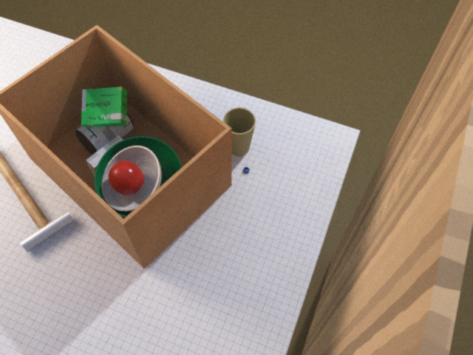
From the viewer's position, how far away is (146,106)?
1.132 m

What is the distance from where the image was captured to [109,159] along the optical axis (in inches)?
41.43

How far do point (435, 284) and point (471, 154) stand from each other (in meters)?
0.132

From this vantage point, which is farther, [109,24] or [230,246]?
[109,24]

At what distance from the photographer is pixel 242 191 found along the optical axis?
3.599ft

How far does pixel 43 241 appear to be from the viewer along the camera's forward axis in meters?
1.025

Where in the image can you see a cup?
(240, 125)

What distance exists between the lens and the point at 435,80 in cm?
78.0

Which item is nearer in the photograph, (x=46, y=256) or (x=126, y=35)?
(x=46, y=256)

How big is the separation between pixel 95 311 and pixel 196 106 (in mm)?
439

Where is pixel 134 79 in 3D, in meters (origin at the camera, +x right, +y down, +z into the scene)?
(-0.219, -0.210, 1.073)

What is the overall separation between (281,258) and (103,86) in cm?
56.7

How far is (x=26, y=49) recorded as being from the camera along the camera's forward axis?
1.293 meters

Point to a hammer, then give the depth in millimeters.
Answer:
[32, 210], 1043 millimeters

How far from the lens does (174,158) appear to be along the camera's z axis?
3.433 ft

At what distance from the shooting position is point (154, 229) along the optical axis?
92.9cm

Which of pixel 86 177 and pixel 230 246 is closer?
pixel 230 246

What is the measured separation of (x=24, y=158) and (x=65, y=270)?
29.6 centimetres

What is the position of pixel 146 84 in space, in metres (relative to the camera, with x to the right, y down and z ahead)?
(-0.187, -0.193, 1.042)
